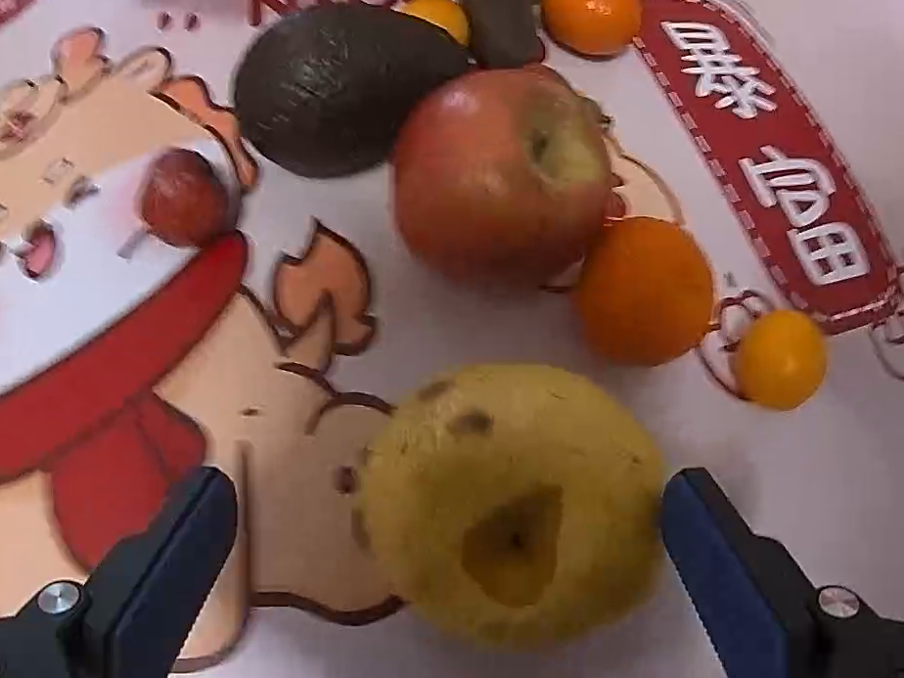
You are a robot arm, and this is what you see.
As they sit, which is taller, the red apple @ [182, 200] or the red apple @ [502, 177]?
The red apple @ [502, 177]

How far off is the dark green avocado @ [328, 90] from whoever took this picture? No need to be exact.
Approximately 170 mm

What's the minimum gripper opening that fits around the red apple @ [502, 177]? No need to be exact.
Approximately 61 mm

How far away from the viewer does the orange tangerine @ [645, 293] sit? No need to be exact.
Approximately 161 mm

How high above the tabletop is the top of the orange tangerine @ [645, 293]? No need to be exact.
Approximately 38 mm

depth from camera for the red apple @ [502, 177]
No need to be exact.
Approximately 150 mm

